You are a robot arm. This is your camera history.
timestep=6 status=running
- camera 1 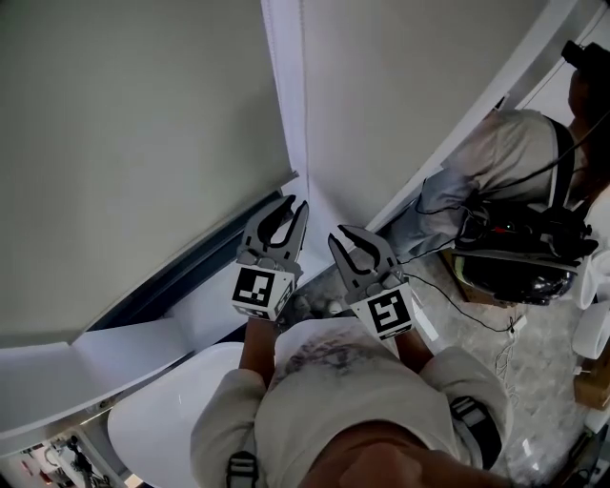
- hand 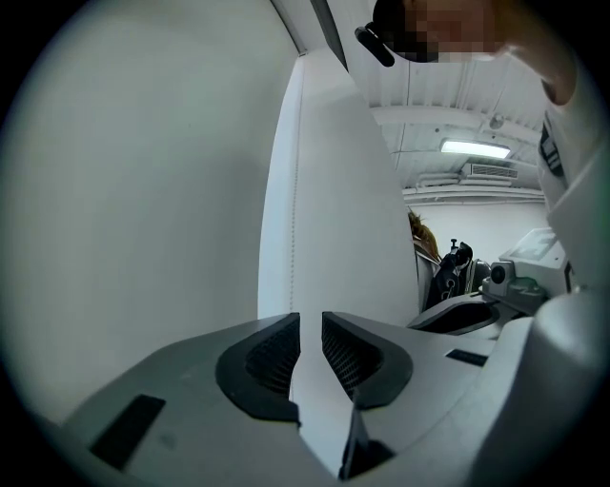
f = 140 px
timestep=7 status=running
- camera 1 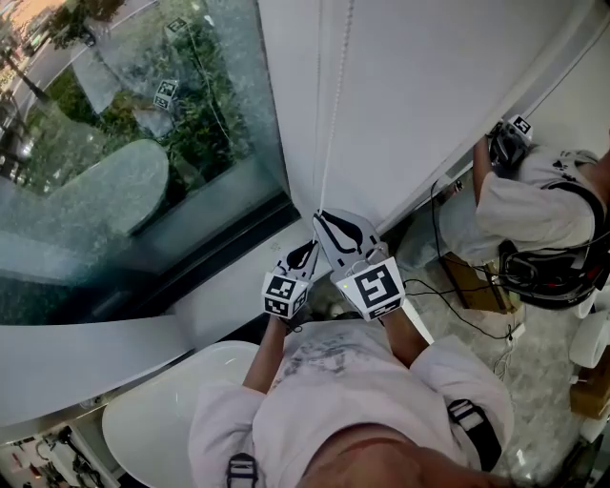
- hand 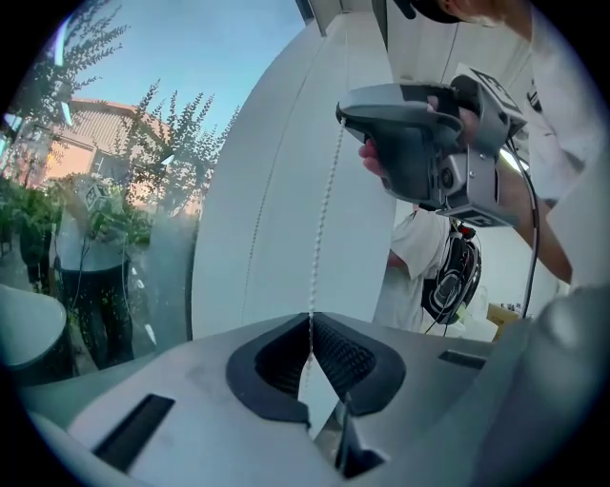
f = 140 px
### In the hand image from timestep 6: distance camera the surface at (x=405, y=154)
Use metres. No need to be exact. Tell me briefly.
About 1.8 m.

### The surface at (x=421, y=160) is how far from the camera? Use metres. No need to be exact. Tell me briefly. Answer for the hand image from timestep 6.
About 1.8 m from the camera.

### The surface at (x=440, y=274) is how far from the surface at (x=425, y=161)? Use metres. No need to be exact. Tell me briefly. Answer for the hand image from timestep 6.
About 2.6 m apart.

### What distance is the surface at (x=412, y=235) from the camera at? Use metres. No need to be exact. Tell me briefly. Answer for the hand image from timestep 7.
About 0.5 m from the camera.

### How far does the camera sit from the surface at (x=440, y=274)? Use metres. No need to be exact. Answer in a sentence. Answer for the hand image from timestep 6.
The depth is 0.4 m.

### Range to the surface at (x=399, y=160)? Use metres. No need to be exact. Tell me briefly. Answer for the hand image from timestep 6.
Depth: 2.0 m.

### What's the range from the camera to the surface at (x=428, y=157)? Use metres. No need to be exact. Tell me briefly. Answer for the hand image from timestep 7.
Maybe 0.1 m.

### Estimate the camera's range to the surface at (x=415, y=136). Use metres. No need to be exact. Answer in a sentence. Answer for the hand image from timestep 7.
It's roughly 0.1 m from the lens.

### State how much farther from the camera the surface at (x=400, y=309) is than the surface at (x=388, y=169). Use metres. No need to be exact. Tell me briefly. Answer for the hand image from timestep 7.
About 0.4 m.

